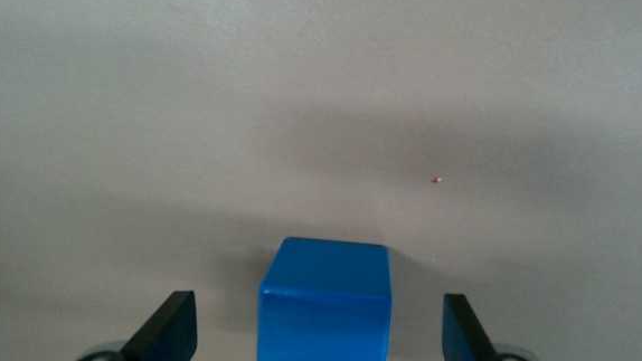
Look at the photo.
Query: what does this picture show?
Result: A blue block on a plain greyish surface, with a dark gripper finger on either side of it.
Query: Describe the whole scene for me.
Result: A glossy blue block sits on a plain grey-beige surface, between two black gripper fingers at the bottom of the view. Soft shadows fall across the surface. A tiny reddish speck lies off to the upper right of the block.
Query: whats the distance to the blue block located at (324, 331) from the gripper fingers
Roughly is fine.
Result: 1cm, roughly.
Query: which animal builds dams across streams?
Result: The beaver
